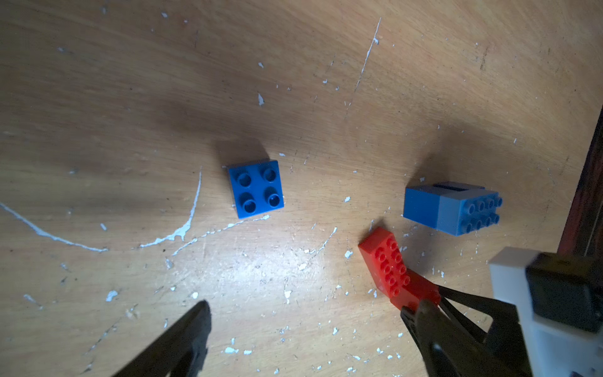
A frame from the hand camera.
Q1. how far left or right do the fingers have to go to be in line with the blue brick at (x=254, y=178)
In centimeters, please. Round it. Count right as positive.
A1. -3

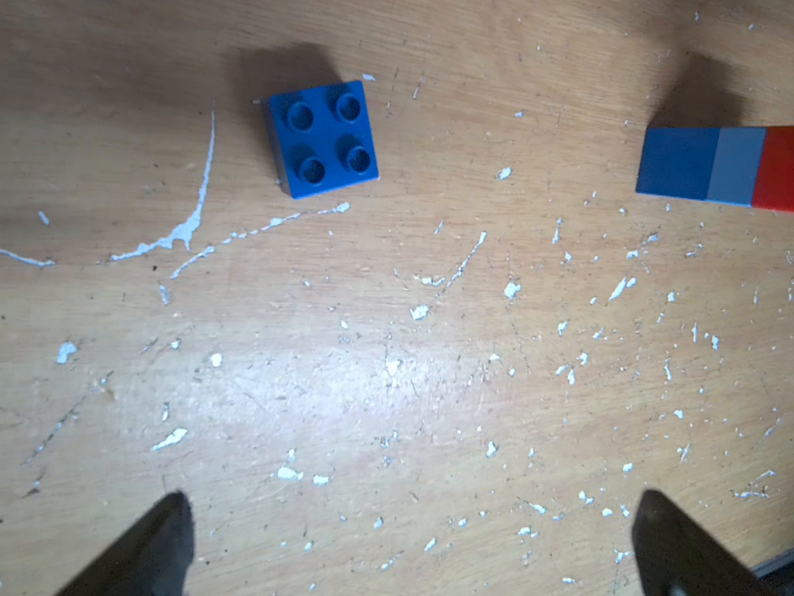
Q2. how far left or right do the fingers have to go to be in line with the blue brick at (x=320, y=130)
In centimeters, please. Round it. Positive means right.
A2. -3

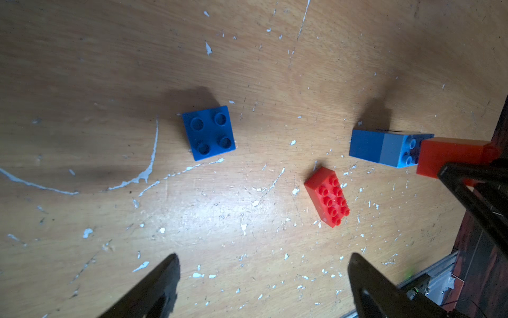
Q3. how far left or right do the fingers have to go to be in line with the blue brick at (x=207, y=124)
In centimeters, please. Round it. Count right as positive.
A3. -4

